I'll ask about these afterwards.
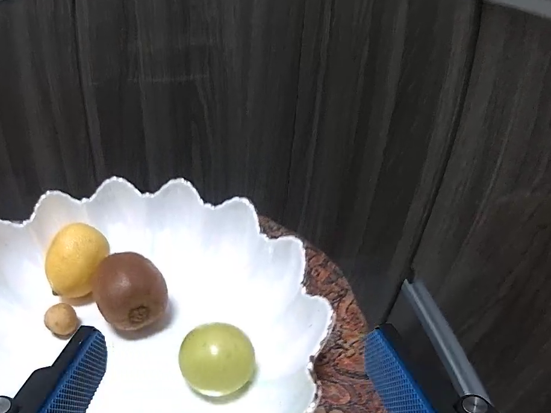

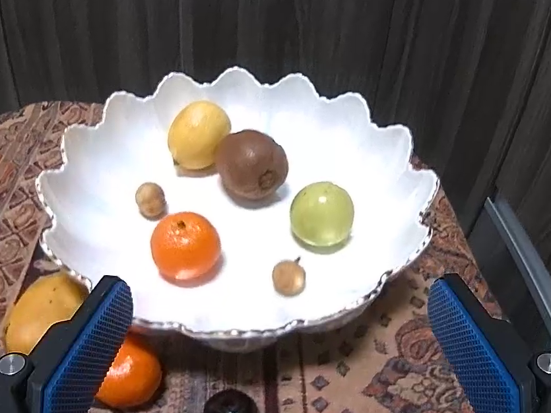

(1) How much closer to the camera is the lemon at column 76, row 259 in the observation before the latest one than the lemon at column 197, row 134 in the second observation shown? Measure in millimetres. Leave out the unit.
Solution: 68
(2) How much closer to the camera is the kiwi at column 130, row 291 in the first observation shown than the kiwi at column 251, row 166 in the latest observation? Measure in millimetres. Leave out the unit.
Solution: 65
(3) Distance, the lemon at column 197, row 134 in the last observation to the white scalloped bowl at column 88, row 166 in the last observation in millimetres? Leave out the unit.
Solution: 95
